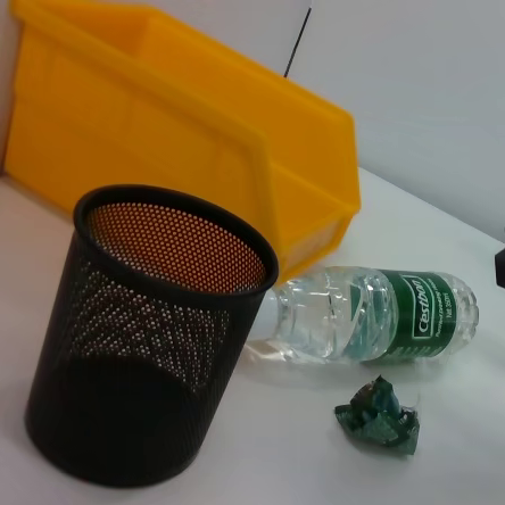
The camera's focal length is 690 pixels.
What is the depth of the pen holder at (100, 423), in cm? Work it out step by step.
Physical span ≈ 13.2 cm
Edge pixels: (117, 486), (187, 195)
Apparent span = √((187 - 117)² + (486 - 195)²) = 299 px
Depth = focal length · physical span / apparent span = 690 · 13.2 / 299 = 30.5 cm
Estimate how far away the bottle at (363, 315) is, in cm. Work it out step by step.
Physical span ≈ 5.8 cm
Edge pixels: (363, 268), (363, 361)
Apparent span = 361 - 268 = 93 px
Depth = focal length · physical span / apparent span = 690 · 5.8 / 93 = 43.0 cm
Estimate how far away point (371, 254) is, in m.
0.62
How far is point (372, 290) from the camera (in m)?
0.43
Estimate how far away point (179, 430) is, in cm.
29.7
